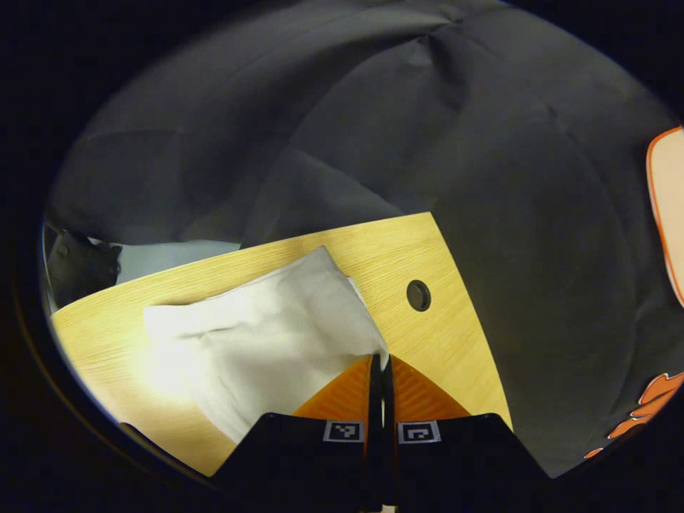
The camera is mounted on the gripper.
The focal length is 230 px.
Query: depth of the white trousers at (261, 341)
Measure in millimeters.
Result: ~185 millimetres
Query: farther from camera: point (526, 159) than point (306, 223)? Answer yes or no.
Result: no
Query: Is the camera closer to point (410, 406) than to point (245, 390)? Answer yes or no.
Result: yes
Query: Tell me how far into the scene point (298, 375) sits, measured from the camera. Measure in millimeters.
Result: ~173 millimetres
Query: Which is further off, point (386, 306) or point (246, 392)?
Result: point (386, 306)
Query: In the actual world, the white trousers at (261, 341) is how far from point (245, 390)? Measure in millimeters.
Result: ~58 millimetres
